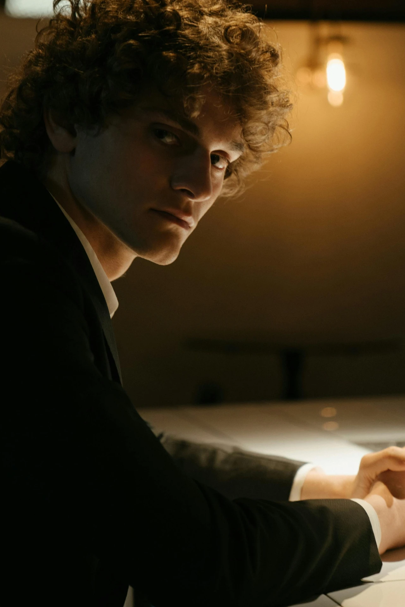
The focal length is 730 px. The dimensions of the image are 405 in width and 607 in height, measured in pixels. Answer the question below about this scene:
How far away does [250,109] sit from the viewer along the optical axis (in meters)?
1.35

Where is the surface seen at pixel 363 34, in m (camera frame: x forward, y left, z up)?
(5.45, -1.21, 2.02)

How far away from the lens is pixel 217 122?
1284 mm

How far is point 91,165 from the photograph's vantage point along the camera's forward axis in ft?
4.13

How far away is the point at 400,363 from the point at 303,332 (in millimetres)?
819

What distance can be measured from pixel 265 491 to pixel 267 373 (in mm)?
4129

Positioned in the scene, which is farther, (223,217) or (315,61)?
(223,217)

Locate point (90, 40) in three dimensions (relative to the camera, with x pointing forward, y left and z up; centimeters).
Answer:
(136, 21, 50)

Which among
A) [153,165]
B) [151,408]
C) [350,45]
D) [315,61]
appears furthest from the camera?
[350,45]

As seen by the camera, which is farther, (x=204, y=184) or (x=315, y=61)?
(x=315, y=61)

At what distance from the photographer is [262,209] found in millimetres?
5499

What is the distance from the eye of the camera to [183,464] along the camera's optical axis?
5.32 ft

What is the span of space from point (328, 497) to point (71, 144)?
85 cm

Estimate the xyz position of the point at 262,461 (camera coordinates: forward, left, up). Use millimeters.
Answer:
(1555, -128, -337)

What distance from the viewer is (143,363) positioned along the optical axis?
17.7 ft

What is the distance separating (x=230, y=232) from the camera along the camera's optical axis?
5469 mm

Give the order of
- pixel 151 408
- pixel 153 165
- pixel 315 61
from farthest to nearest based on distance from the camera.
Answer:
pixel 315 61 → pixel 151 408 → pixel 153 165

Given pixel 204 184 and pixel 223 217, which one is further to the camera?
pixel 223 217

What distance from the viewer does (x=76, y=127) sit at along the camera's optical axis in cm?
133

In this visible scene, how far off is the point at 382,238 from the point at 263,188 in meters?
1.02

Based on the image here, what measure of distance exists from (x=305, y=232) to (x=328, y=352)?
3.22ft

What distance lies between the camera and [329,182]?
219 inches

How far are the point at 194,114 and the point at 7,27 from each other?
13.8 feet
